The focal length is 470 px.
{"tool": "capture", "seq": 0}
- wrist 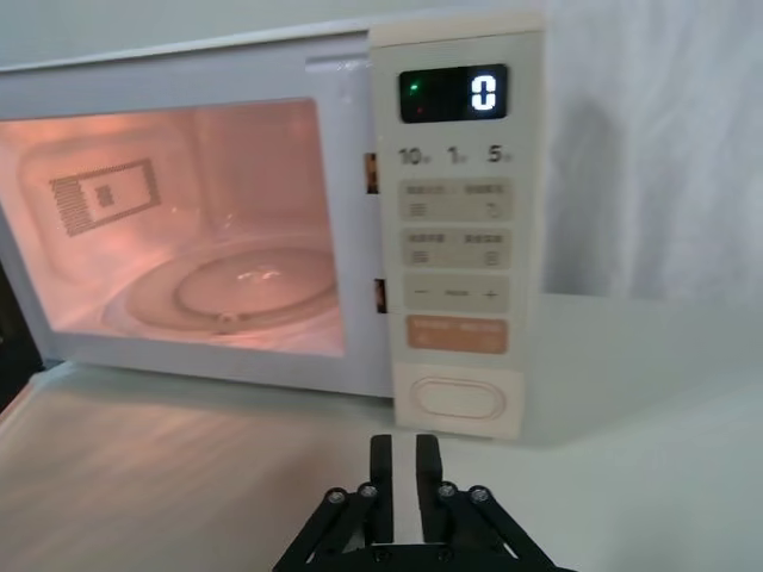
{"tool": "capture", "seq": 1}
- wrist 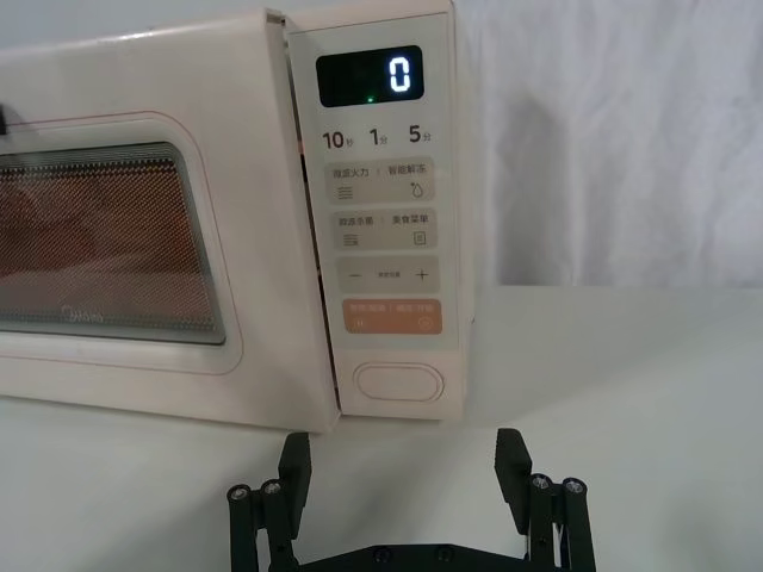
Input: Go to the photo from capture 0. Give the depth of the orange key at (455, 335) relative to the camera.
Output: approx. 27.3 cm
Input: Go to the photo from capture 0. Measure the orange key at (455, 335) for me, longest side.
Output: approx. 5.8 cm
